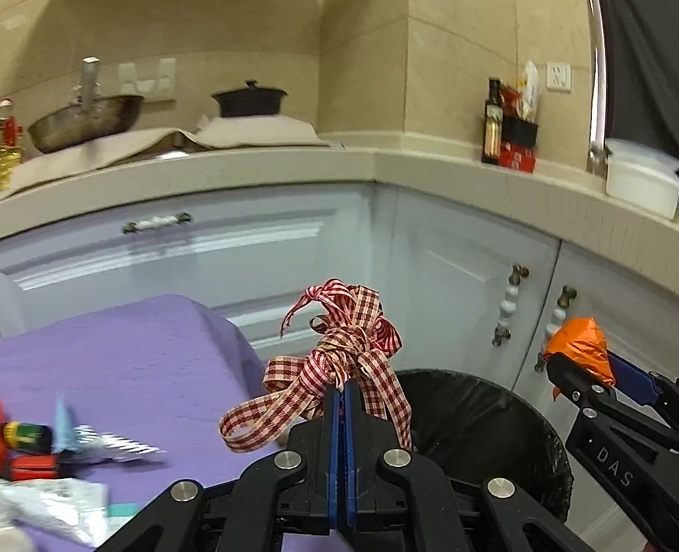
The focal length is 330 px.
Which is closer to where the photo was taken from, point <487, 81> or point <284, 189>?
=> Point <284, 189> is the nearer one.
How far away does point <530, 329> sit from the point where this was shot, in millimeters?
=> The depth is 380 mm.
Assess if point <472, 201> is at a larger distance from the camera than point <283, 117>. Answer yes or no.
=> no
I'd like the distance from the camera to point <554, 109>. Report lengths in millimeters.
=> Roughly 718 mm.
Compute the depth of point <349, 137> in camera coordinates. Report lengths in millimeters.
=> Looks like 896 mm.
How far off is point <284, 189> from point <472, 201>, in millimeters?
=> I'd say 312 mm.
